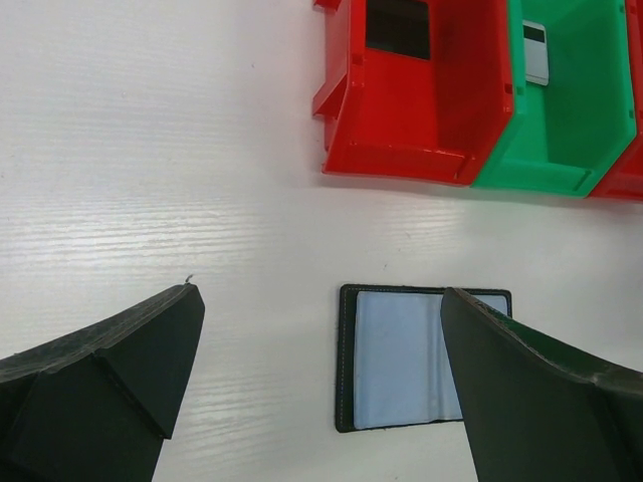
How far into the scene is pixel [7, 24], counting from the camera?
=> Pixel [7, 24] sits about 10.7 in away.
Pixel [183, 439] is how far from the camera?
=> 10.8 in or so.
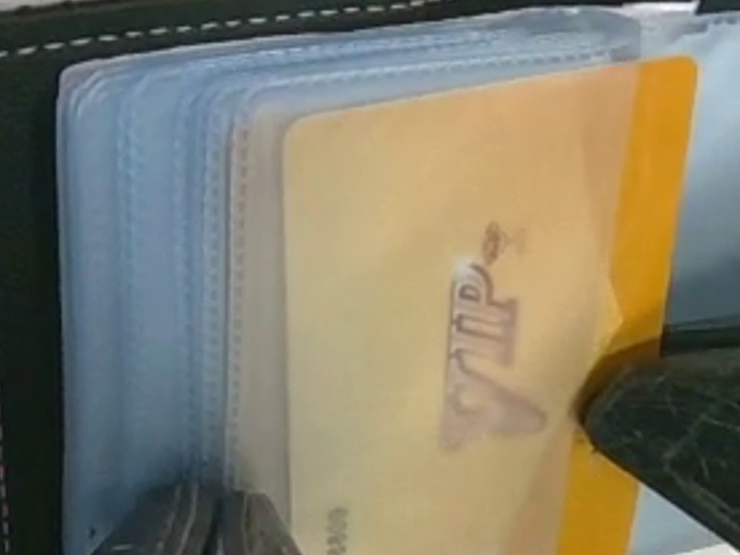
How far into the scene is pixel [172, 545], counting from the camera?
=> Pixel [172, 545] sits about 4.7 in away.
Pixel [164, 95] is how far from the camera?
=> 4.8 in or so.
